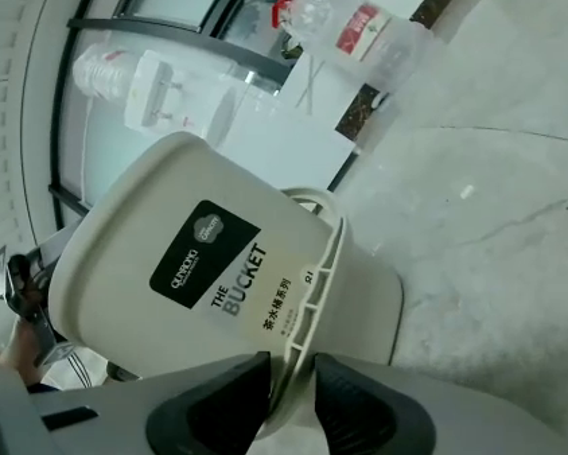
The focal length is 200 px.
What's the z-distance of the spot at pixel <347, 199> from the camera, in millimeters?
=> approx. 476 millimeters
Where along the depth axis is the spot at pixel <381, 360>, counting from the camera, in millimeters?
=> approx. 114 millimeters
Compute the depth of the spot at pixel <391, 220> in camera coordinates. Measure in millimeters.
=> approx. 241 millimeters
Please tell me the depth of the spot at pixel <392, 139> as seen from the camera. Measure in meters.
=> approx. 0.396 meters
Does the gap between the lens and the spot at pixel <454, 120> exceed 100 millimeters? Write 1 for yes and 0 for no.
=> 1
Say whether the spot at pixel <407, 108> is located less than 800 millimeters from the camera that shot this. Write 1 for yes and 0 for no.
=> 1
